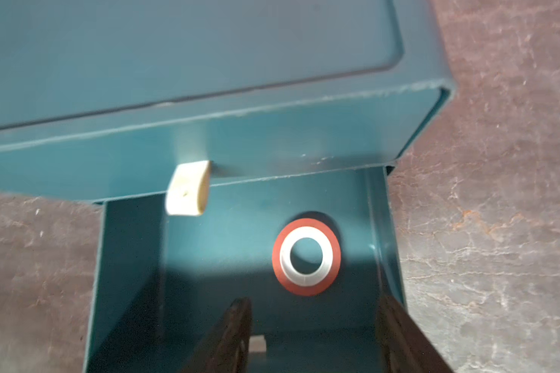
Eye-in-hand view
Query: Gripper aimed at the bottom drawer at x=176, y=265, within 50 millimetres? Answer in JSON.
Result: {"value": false}
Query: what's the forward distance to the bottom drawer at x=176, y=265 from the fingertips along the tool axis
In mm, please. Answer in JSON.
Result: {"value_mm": 90}
